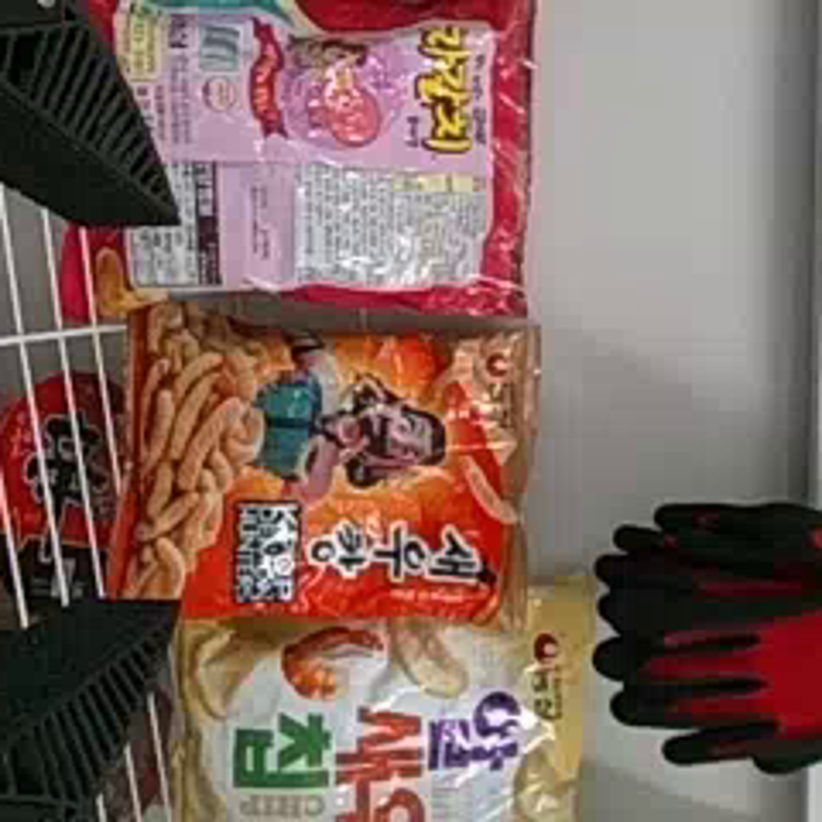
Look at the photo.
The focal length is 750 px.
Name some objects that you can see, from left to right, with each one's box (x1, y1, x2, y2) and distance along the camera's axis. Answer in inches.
1. red ramen packet: [62, 0, 534, 319]; 13.7 in
2. red ramen packet: [113, 305, 538, 623]; 14.5 in

